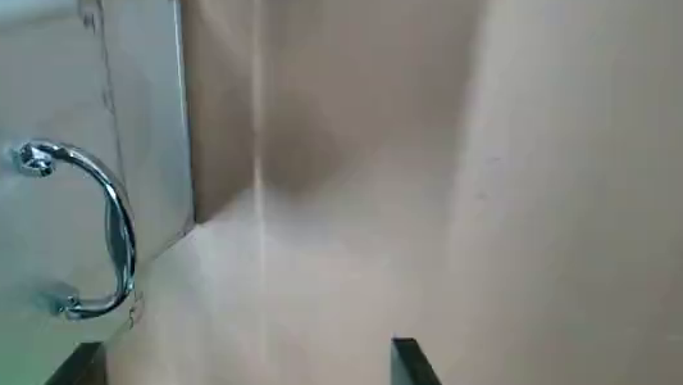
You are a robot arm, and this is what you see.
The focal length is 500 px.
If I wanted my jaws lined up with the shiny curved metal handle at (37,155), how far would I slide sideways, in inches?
left: 5.1 in
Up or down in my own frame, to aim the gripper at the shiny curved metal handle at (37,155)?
up
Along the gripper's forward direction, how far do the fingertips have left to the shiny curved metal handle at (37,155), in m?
~0.131 m
